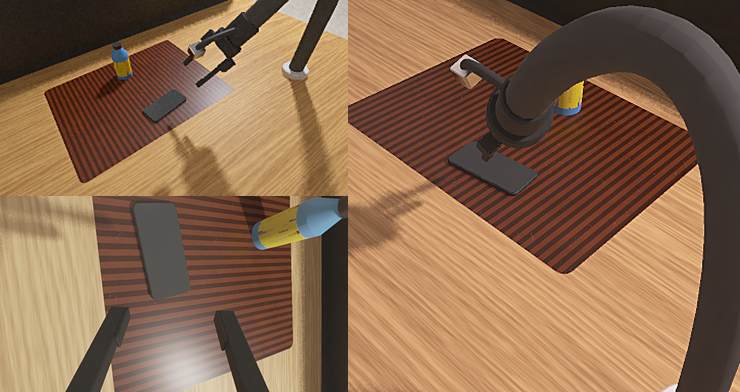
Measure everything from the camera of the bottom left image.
Q: From where this photo was taken, how far away is the phone at x=161, y=248? No need to be exact.
A: 234 mm
Q: How far does the bottle at x=300, y=222 lie from the point of view of this shot? No need to be exact.
A: 240 mm
Q: Depth check: is the spot at x=31, y=319 in front of the spot at x=251, y=235 from the camera's point of view?
A: yes
